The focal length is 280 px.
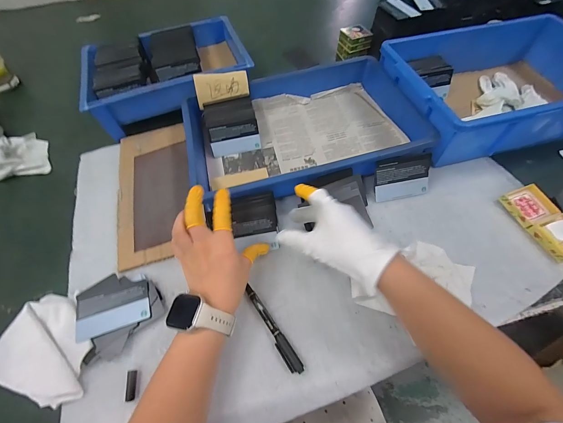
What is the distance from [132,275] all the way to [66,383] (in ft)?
0.427

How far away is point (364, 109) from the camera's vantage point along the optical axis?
524mm

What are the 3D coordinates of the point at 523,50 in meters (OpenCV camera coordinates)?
(0.486, -0.322, 0.558)

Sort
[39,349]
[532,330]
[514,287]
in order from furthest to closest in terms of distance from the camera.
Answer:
[532,330], [514,287], [39,349]

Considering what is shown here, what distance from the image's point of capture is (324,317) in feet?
1.118

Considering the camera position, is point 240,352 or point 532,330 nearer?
point 240,352

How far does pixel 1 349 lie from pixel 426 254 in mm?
533

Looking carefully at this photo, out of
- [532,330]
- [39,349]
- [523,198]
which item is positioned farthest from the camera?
[532,330]

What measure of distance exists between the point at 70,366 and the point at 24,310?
9.3 cm

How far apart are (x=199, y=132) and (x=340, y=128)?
255mm

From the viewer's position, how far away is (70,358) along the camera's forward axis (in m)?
0.316

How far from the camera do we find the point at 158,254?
1.281 ft

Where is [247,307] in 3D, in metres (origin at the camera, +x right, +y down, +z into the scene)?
(-0.043, 0.123, 0.352)

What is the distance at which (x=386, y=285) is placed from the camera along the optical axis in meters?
0.283

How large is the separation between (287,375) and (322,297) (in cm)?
9.8

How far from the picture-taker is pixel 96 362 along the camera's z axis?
319mm

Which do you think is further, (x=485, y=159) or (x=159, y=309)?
(x=485, y=159)

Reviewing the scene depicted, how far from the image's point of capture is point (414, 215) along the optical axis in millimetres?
411

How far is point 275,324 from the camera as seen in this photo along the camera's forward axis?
0.334 metres

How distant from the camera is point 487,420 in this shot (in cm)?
26.1

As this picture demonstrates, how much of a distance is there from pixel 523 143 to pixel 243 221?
0.493 metres

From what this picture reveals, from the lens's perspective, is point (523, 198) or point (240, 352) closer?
point (240, 352)

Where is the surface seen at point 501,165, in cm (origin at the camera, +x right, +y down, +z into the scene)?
(36.4, -7.7, 45.7)
